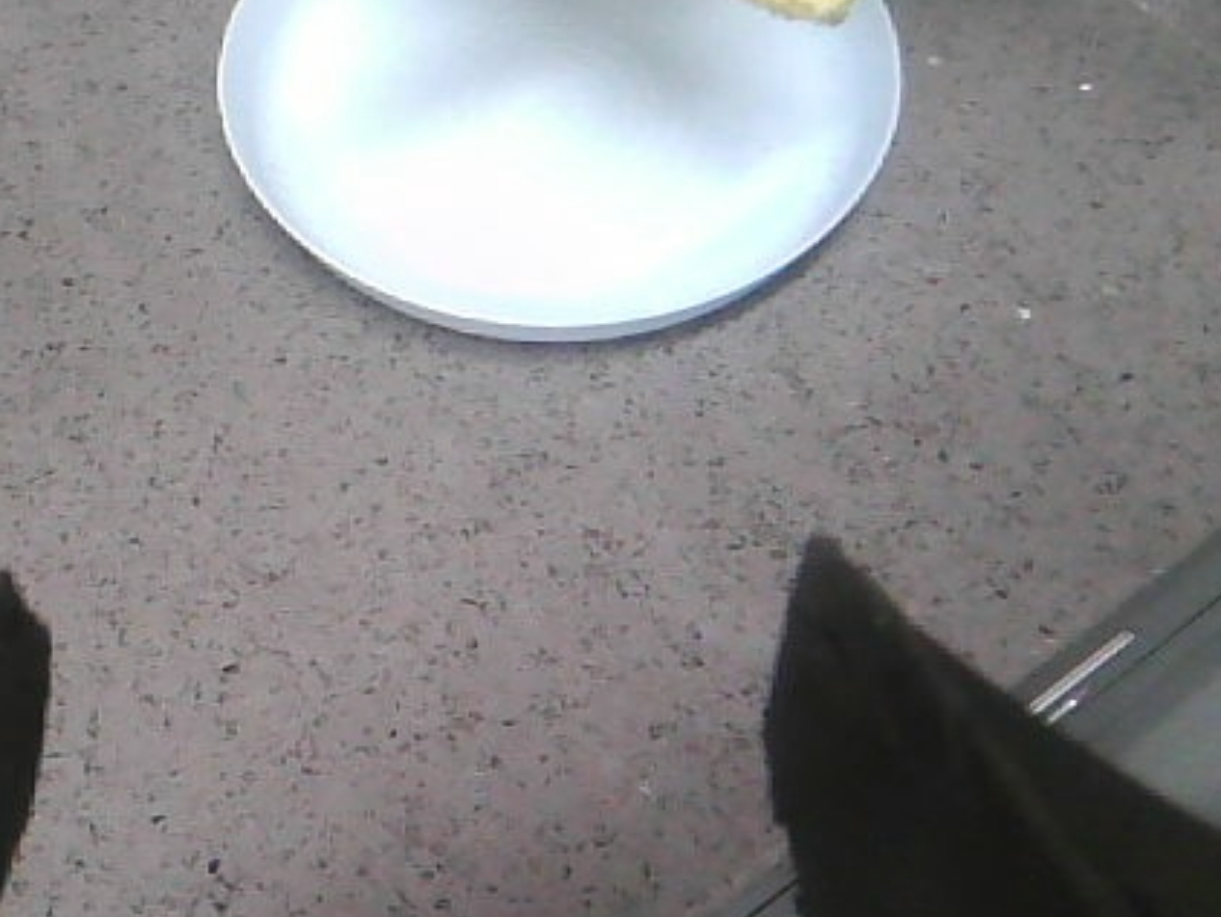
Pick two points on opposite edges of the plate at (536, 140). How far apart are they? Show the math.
Real span ≈ 17.5 cm
Edges: (229, 21), (850, 207)
Apparent span = √((850 - 229)² + (207 - 21)²) = 648 px
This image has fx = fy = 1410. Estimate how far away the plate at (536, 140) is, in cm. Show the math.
Distance from the camera = focal length × real span / apparent span = 1410 × 17.5 / 648 = 38.1 cm
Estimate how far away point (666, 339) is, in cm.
35.4
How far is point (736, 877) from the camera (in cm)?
28.3
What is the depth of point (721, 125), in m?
0.39
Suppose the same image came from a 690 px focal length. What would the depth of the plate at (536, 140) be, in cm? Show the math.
Distance from the camera = focal length × real span / apparent span = 690 × 17.5 / 648 = 18.6 cm
